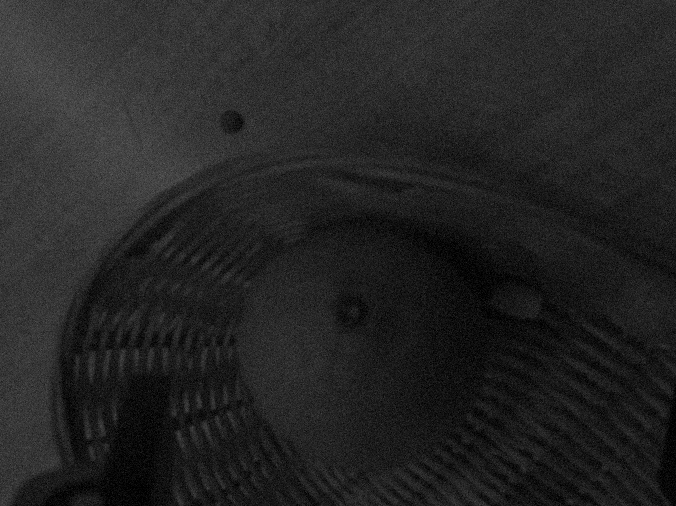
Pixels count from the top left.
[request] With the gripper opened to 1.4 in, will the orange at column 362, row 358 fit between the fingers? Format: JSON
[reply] {"answer": false}
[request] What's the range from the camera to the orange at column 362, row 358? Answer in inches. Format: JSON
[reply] {"answer_in": 7.6}
